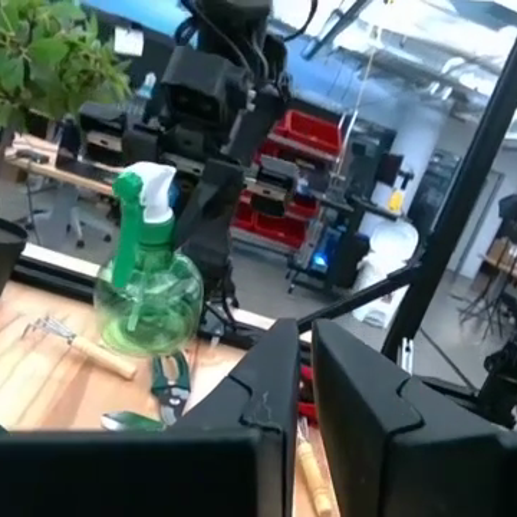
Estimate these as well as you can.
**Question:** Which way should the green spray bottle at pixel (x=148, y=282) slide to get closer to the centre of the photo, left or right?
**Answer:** right

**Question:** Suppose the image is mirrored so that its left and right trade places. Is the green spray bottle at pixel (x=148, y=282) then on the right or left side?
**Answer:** right

